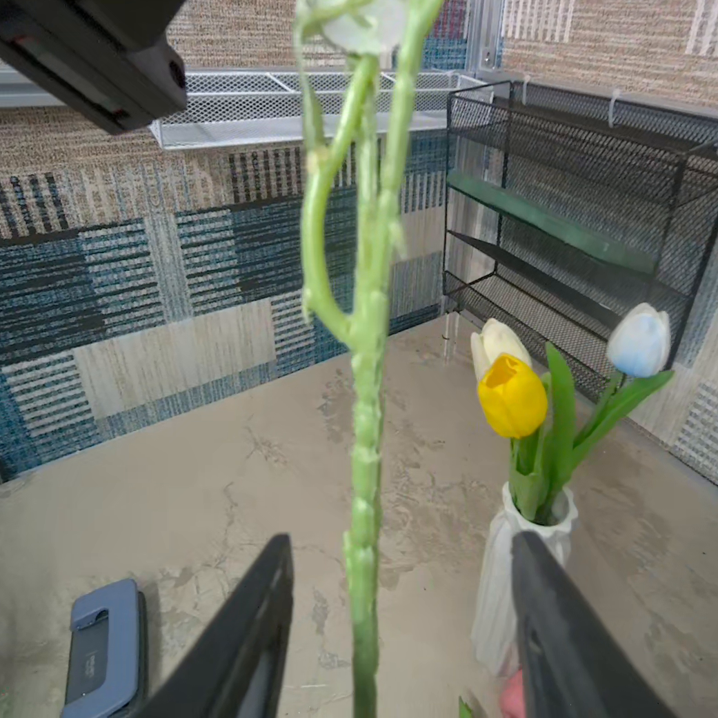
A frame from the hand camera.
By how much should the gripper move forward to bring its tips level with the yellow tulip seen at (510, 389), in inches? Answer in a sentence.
In the gripper's forward direction, the gap from the tips to the yellow tulip seen at (510, 389) measures 4.8 inches.
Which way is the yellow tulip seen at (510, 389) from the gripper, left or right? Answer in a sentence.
With respect to the fingers, the yellow tulip seen at (510, 389) is located on the right.
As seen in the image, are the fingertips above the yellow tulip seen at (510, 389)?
No.
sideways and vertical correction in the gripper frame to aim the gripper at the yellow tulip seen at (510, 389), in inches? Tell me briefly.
It's 2.0 inches right and 1.9 inches down.
